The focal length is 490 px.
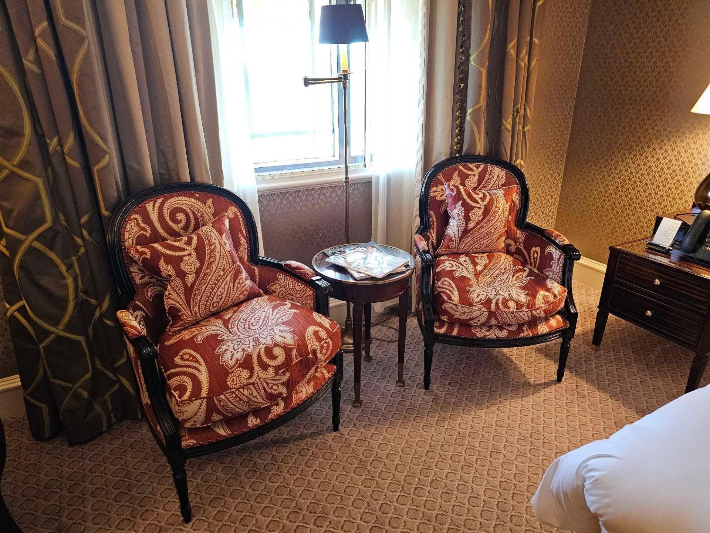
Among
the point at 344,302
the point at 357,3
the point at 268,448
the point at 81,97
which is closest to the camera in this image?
the point at 81,97

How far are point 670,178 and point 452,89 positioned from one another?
1410 millimetres

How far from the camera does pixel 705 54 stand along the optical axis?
8.27ft

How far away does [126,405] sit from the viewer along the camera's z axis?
214cm

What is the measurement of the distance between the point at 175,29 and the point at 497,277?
67.4 inches

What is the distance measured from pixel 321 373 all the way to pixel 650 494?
1139 millimetres

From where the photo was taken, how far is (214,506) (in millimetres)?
1761

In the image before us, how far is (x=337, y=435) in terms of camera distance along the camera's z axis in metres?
2.08

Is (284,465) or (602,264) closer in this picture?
(284,465)

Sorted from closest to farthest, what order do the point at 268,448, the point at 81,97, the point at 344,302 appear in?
the point at 81,97
the point at 268,448
the point at 344,302

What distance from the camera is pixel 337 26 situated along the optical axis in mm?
2068

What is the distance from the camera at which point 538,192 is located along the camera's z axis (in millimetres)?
3359

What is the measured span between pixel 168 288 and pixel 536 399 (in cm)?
171

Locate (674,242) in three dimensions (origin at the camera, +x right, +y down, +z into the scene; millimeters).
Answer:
(1583, -118, 2424)

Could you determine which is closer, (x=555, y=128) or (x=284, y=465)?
(x=284, y=465)

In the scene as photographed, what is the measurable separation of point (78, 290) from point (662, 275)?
2.53 meters

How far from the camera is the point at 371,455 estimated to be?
1.98 m

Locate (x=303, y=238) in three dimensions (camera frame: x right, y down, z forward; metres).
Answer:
(-0.29, -0.16, 2.71)

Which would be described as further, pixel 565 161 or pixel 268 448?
pixel 565 161

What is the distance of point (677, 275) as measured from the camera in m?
2.20

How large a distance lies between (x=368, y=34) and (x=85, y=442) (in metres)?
2.28

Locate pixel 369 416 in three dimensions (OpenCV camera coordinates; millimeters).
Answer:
(64, 673, 2189)

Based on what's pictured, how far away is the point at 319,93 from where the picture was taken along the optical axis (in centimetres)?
259
